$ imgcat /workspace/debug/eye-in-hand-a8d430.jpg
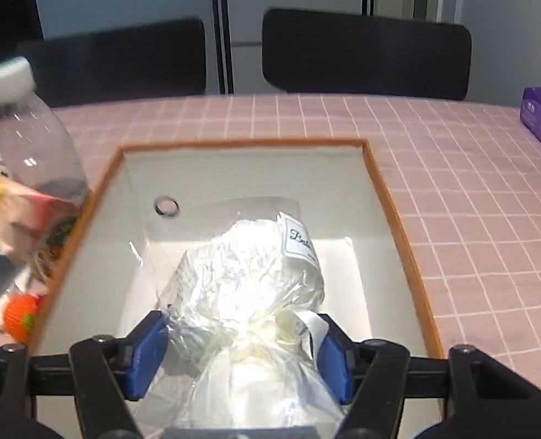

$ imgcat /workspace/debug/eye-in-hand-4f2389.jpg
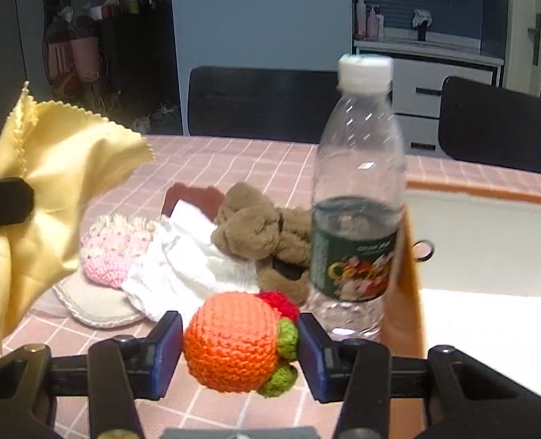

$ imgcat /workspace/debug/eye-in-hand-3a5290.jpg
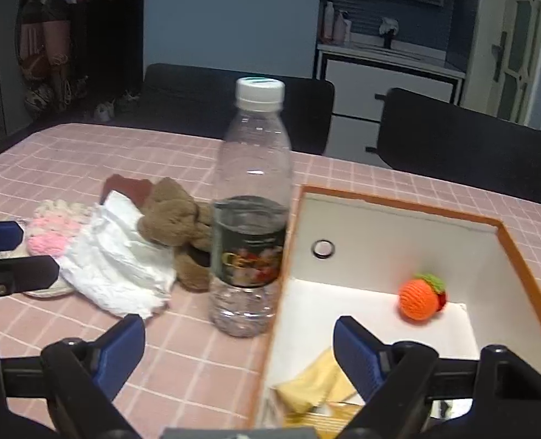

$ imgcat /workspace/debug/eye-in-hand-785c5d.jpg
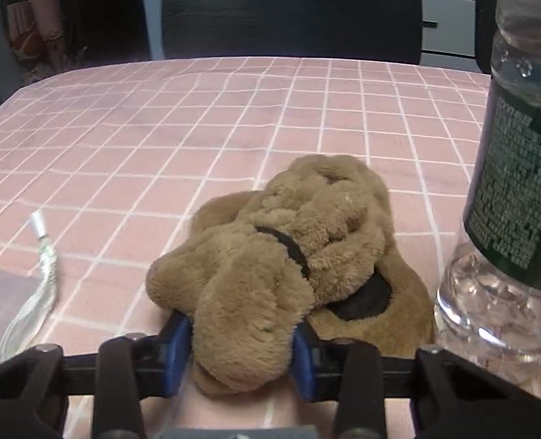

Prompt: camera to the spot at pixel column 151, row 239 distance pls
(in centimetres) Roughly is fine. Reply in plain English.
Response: Relative to the camera, the spot at pixel column 151, row 239 sits at a depth of 23 centimeters.

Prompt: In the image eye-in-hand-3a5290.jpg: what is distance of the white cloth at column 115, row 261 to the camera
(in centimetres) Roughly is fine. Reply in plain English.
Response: The camera's distance to the white cloth at column 115, row 261 comes out to 37 centimeters.

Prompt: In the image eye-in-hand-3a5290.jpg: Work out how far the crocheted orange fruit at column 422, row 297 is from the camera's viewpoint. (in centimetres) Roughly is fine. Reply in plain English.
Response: From where the picture was taken, the crocheted orange fruit at column 422, row 297 is about 38 centimeters away.

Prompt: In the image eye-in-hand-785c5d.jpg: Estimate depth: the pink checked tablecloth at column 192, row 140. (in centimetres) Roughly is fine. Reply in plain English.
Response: From the lens, the pink checked tablecloth at column 192, row 140 is about 33 centimeters away.

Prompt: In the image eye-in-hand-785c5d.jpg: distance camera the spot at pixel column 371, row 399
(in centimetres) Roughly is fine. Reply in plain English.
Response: The spot at pixel column 371, row 399 sits 8 centimeters from the camera.

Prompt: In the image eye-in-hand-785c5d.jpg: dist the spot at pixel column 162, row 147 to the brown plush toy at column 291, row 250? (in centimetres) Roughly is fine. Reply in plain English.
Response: Measured in 3D, the distance from the spot at pixel column 162, row 147 to the brown plush toy at column 291, row 250 is 22 centimeters.

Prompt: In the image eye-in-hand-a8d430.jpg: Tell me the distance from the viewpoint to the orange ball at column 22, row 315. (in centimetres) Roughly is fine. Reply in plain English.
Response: The estimated depth of the orange ball at column 22, row 315 from the camera is 28 centimeters.

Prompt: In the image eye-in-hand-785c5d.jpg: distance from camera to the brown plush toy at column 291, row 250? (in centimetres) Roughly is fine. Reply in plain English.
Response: The camera's distance to the brown plush toy at column 291, row 250 comes out to 14 centimeters.

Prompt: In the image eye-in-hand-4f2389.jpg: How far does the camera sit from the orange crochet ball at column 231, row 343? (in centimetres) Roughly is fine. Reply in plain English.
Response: The depth of the orange crochet ball at column 231, row 343 is 14 centimeters.

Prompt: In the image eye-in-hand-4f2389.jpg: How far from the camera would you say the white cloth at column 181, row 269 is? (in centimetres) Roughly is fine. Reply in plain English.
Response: The range from the camera to the white cloth at column 181, row 269 is 33 centimeters.

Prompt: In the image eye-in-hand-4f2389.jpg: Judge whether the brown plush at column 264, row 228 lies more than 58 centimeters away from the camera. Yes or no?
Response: no

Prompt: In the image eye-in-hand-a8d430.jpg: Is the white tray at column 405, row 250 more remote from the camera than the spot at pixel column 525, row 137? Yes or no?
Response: no

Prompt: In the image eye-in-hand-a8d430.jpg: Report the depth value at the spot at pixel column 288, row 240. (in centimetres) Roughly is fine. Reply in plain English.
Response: The depth of the spot at pixel column 288, row 240 is 15 centimeters.

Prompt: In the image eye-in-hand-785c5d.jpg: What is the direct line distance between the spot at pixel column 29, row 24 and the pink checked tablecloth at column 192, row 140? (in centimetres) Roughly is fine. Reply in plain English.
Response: The real-world distance between the spot at pixel column 29, row 24 and the pink checked tablecloth at column 192, row 140 is approximately 266 centimeters.

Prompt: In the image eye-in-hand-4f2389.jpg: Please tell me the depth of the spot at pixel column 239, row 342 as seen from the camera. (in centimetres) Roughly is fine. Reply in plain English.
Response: Along the camera's viewing axis, the spot at pixel column 239, row 342 is 14 centimeters out.

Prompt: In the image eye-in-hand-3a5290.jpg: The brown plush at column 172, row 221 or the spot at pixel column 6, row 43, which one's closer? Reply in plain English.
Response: Of the spot at pixel column 6, row 43 and the brown plush at column 172, row 221, the shallower in depth is the brown plush at column 172, row 221.

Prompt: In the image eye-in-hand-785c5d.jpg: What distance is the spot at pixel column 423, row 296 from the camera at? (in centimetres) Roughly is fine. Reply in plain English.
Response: The range from the camera to the spot at pixel column 423, row 296 is 16 centimeters.

